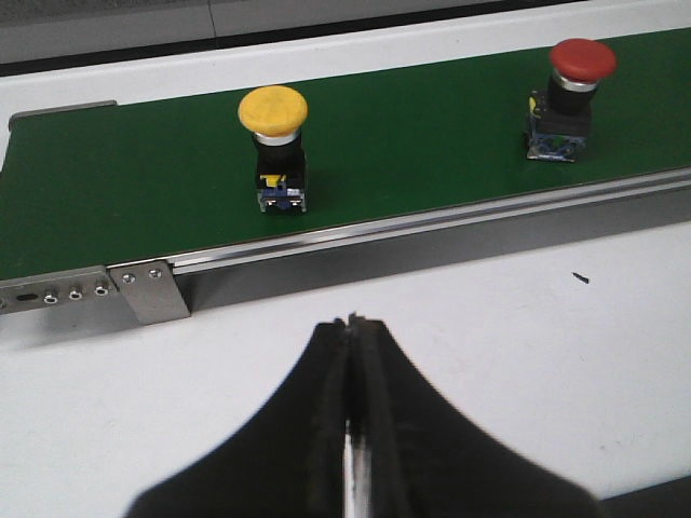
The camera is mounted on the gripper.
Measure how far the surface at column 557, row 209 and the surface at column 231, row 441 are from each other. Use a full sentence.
As the crow flies, the surface at column 557, row 209 to the surface at column 231, row 441 is 0.348 metres.
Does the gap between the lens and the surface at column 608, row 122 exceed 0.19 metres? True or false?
True.
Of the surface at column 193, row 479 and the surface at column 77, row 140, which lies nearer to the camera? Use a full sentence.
Looking at the surface at column 193, row 479 and the surface at column 77, row 140, what sits nearer the lens is the surface at column 193, row 479.
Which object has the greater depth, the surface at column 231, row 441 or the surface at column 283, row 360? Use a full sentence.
Between the surface at column 283, row 360 and the surface at column 231, row 441, the one that lies farther from the camera is the surface at column 283, row 360.
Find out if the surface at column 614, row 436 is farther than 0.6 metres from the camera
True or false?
False.
